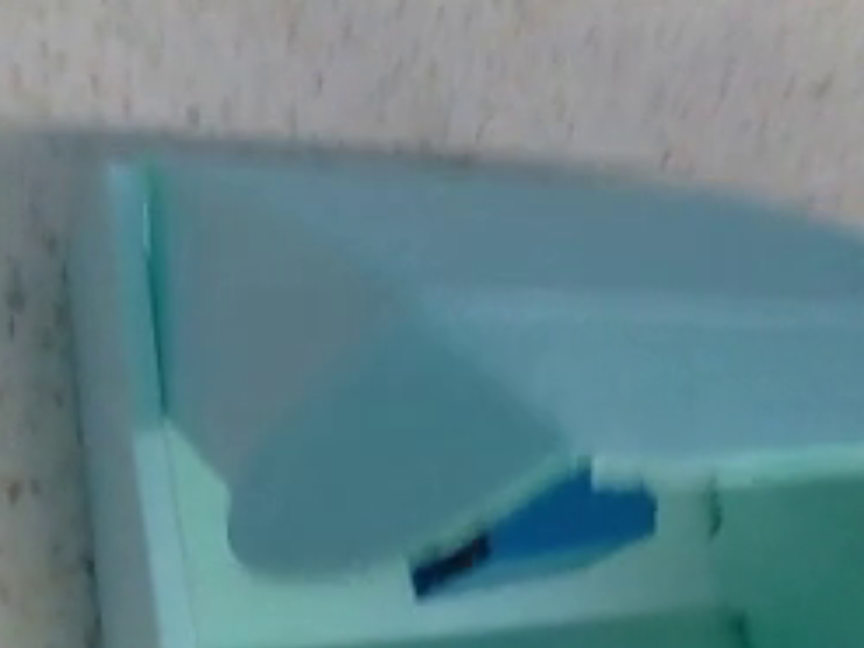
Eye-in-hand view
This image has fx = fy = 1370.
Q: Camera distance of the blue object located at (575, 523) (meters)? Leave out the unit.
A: 0.27
